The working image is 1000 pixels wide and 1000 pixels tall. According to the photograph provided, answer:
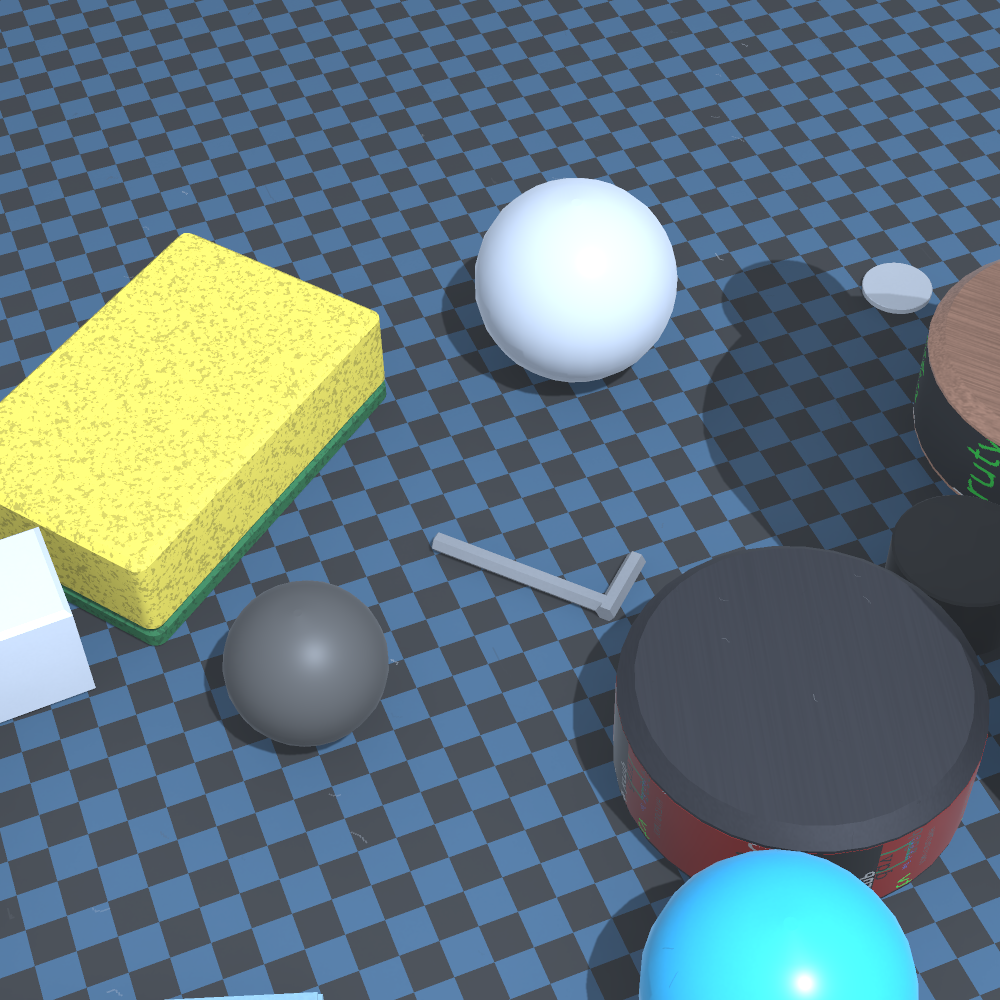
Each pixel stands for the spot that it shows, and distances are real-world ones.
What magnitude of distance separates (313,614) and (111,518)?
0.210ft

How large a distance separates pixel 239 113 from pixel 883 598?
295 millimetres

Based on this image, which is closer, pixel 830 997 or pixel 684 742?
pixel 830 997

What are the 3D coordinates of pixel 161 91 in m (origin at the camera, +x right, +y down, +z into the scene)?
(-0.114, -0.138, 0.631)

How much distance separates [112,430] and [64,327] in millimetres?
86

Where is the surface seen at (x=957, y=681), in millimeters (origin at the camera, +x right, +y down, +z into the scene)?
(104, 41, 425)

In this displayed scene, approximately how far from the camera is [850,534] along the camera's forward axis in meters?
0.499

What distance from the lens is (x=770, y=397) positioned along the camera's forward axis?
1.748 feet

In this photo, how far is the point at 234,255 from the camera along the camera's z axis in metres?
0.527

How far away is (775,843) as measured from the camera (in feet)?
1.322

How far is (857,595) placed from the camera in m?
0.442

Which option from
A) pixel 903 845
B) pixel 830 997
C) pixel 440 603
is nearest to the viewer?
pixel 830 997

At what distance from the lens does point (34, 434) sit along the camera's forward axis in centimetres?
48.3

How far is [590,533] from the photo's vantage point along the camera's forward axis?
0.501 metres

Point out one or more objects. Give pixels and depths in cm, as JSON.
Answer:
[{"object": "ball", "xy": [305, 663], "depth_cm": 43.1}, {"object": "cylinder", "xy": [954, 561], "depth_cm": 46.5}]

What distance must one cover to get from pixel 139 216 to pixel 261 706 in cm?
21.5

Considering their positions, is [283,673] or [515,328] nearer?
[283,673]

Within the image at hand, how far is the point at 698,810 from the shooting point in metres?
0.408
